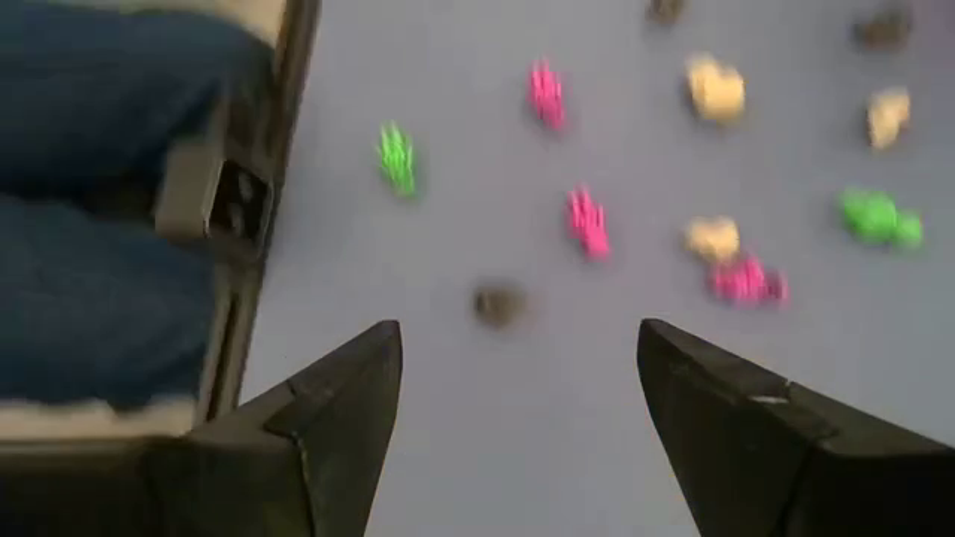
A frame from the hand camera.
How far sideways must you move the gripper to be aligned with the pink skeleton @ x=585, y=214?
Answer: right by 4.4 centimetres
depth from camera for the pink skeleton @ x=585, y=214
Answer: approximately 24.4 centimetres
